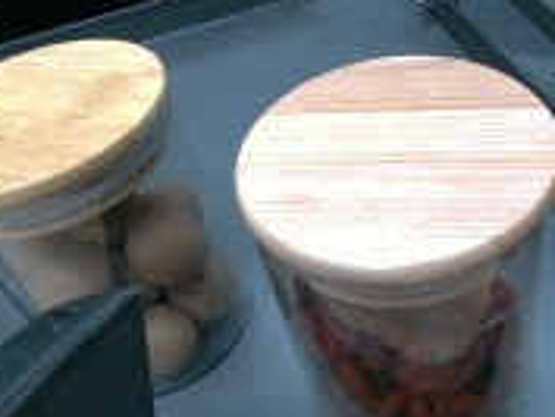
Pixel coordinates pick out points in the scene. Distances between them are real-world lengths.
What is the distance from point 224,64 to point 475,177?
9.46 inches

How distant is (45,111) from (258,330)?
0.304 ft

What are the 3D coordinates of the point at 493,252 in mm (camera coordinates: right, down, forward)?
(40, 8, 121)

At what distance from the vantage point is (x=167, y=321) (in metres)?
0.21

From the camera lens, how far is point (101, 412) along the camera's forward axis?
8.4 centimetres

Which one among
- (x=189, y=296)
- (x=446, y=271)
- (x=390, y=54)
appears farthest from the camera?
(x=390, y=54)

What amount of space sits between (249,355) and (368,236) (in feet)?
0.35

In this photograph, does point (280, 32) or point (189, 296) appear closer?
point (189, 296)

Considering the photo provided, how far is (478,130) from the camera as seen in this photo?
14.3 cm

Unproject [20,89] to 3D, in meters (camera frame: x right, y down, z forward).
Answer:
(-0.065, -0.030, 0.194)

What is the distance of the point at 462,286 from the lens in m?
0.13

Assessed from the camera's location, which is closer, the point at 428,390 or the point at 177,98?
the point at 428,390

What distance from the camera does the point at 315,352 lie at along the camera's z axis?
158 mm

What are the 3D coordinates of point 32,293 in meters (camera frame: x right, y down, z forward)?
(-0.064, 0.023, 0.192)

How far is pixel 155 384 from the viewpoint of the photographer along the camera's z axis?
21.6 centimetres

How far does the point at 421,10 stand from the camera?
354 millimetres

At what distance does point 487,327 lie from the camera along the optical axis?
14.3 cm

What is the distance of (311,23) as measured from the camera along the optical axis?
0.37 metres

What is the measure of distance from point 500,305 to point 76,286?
0.11 metres

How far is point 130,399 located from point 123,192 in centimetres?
8.9

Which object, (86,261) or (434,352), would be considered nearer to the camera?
(434,352)

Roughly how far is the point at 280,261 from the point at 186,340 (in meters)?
0.09

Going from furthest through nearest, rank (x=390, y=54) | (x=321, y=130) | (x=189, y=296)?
(x=390, y=54)
(x=189, y=296)
(x=321, y=130)
